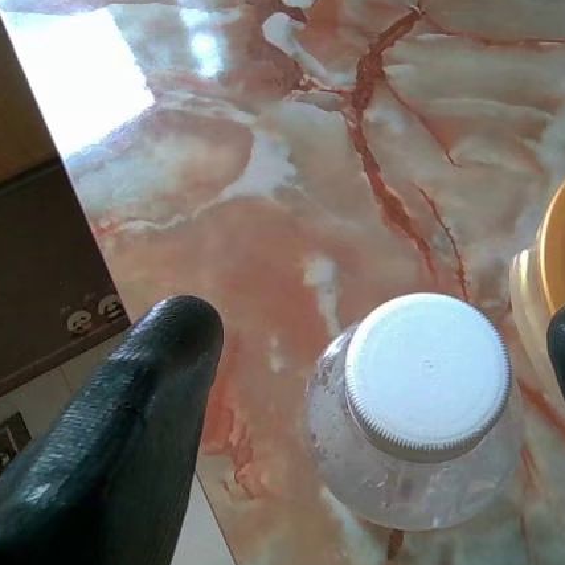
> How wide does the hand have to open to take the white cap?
2.9 cm
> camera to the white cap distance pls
9.5 cm
